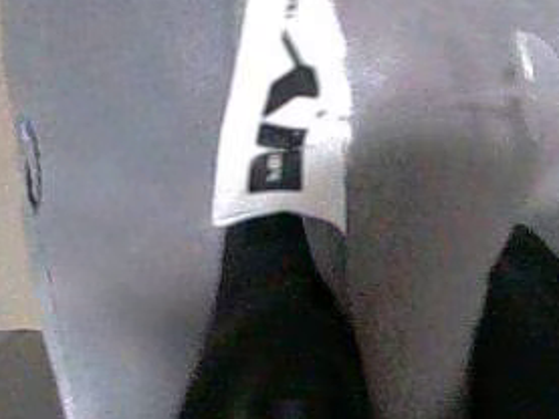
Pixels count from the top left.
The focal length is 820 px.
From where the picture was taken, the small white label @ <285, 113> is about 8.2 centimeters away.
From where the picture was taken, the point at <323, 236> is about 7.4 centimeters away.
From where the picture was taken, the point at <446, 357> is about 6.3 centimeters away.
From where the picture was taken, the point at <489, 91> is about 8.3 centimeters away.
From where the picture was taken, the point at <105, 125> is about 10.8 centimeters away.
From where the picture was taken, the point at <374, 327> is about 6.6 centimeters away.
